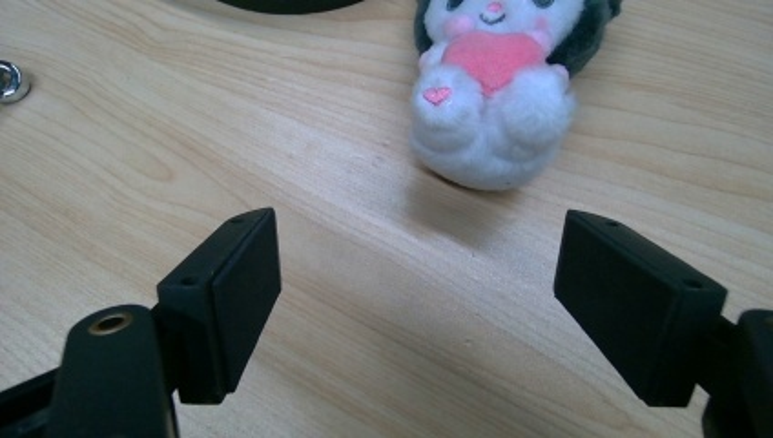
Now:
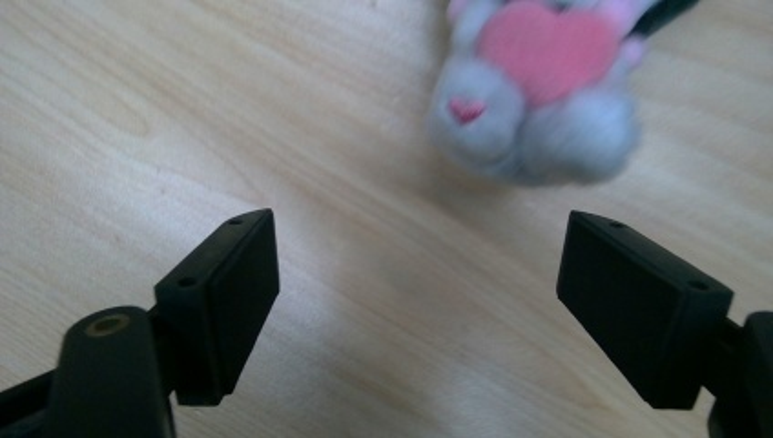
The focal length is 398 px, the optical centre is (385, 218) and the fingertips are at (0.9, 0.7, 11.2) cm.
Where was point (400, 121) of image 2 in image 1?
[389, 161]
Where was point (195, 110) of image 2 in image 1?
[215, 160]
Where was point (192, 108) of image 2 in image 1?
[212, 159]
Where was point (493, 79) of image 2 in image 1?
[455, 70]
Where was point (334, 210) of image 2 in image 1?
[332, 233]
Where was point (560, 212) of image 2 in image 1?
[543, 226]
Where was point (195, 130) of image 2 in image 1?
[213, 175]
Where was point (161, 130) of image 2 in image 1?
[182, 176]
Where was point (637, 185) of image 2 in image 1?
[605, 200]
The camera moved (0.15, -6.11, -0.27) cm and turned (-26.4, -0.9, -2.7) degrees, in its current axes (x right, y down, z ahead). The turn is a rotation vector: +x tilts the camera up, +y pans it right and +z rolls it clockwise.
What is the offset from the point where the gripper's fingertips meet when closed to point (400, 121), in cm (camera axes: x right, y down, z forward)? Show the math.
Match in image 1: (389, 161)
Lens distortion: small
Corrected for the turn = (389, 161) rotated by (26.4, 0.9, 2.7) degrees = (405, -56)
Shift in y = -56 - 121 = -177 px
Pixels from centre = -56 - 218 = -274 px
Depth = (focal length · move down - pixels from centre · move ahead) / shift = (398 · (-6.11) - (-274) · (-0.27)) / (-177) = (-2431.78 - 73.98) / (-177) = -2505.76 / (-177) = 14.2 cm
Right of the camera = (x - centre x) · depth / focal length = (400 - 385) · 14.2 / 398 = 0.5 cm
Down from the camera = (y - centre y) · depth / focal length = (121 - 218) · 14.2 / 398 = -3.5 cm
Offset = (right, down, depth) - fingertips = (0.5, -3.5, 14.2) - (0.9, 0.7, 11.2) = (-0.4, -4.2, 3.0) cm
Between the fingers? no
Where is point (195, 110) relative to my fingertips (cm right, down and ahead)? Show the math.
Match in image 1: (215, 160)
Lens distortion: small
Corrected for the turn = (215, 160) rotated by (26.4, 0.9, 2.7) degrees = (196, -67)
Shift in y = -67 - 110 = -177 px
Pixels from centre = -67 - 218 = -285 px
Depth = (focal length · move down - pixels from centre · move ahead) / shift = (398 · (-6.11) - (-285) · (-0.27)) / (-177) = (-2431.78 - 76.95) / (-177) = -2508.73 / (-177) = 14.2 cm
Right of the camera = (x - centre x) · depth / focal length = (195 - 385) · 14.2 / 398 = -6.8 cm
Down from the camera = (y - centre y) · depth / focal length = (110 - 218) · 14.2 / 398 = -3.9 cm
Offset = (right, down, depth) - fingertips = (-6.8, -3.9, 14.2) - (0.9, 0.7, 11.2) = (-7.7, -4.6, 3.0) cm
Between the fingers? no
